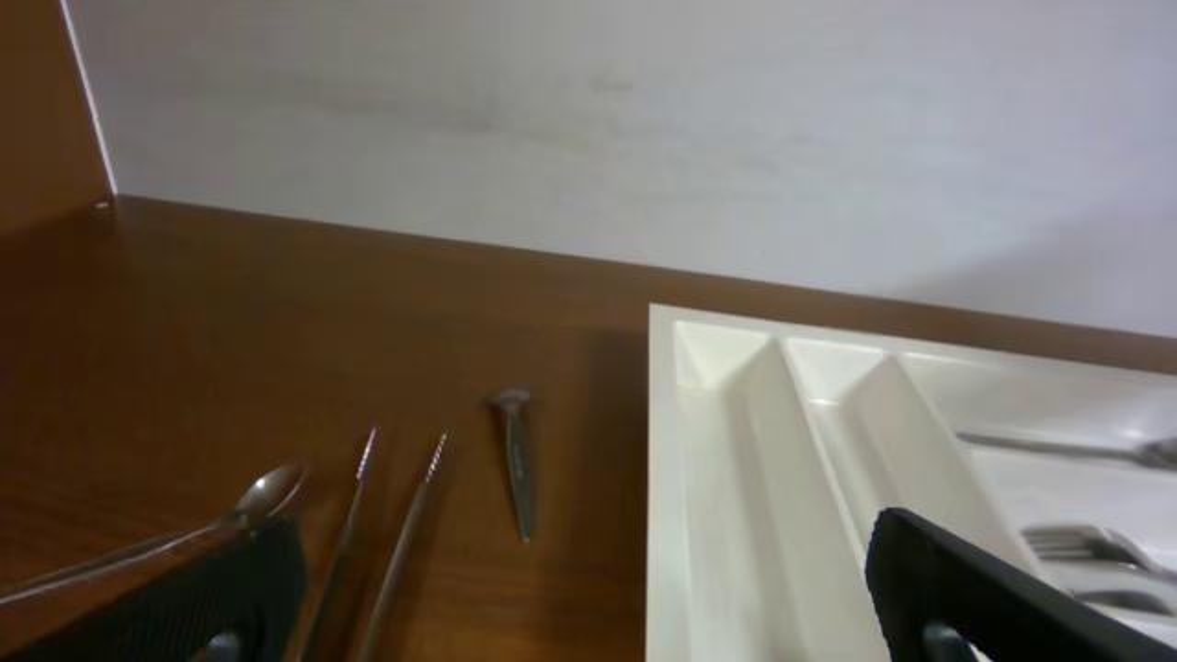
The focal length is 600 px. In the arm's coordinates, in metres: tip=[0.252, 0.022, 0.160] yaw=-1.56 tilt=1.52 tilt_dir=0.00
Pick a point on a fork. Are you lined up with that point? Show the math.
Fork: at (1060, 541)
Where the gripper would land, going straight down: below the picture
Gap right in the picture ≈ 0.286 m
Gap up in the picture ≈ 0.166 m
Picture right, in the arm's axes = (cos(yaw), sin(yaw)) = (cos(-1.56), sin(-1.56)) = (0.011, -1.000)
Picture up, in the arm's axes = (-sin(yaw), cos(yaw)) = (1.000, 0.011)
Move = gap right × picture right + gap up × picture up = 0.286 × (0.011, -1.000) + 0.166 × (1.000, 0.011) = (0.169, -0.284) m
Target = tip + move = (0.252, 0.022) + (0.169, -0.284) = (0.421, -0.262) m
Length of the move = √(0.169² + (-0.284)²) = 0.330 m
Lined up (within 0.02 m)? 0.330 ≥ 0.02, so no
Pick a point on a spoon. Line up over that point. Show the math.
Spoon: at (271, 490)
Where the gripper would land, going straight down: below the picture
Gap right in the picture ≈ -0.146 m
Gap up in the picture ≈ 0.162 m
Picture right, in the arm's axes = (cos(yaw), sin(yaw)) = (cos(-1.56), sin(-1.56)) = (0.011, -1.000)
Picture up, in the arm's axes = (-sin(yaw), cos(yaw)) = (1.000, 0.011)
Move = gap right × picture right + gap up × picture up = -0.146 × (0.011, -1.000) + 0.162 × (1.000, 0.011) = (0.160, 0.148) m
Target = tip + move = (0.252, 0.022) + (0.160, 0.148) = (0.412, 0.170) m
Length of the move = √(0.160² + 0.148²) = 0.218 m
Already lined up (within 0.02 m)? 0.218 ≥ 0.02, so no
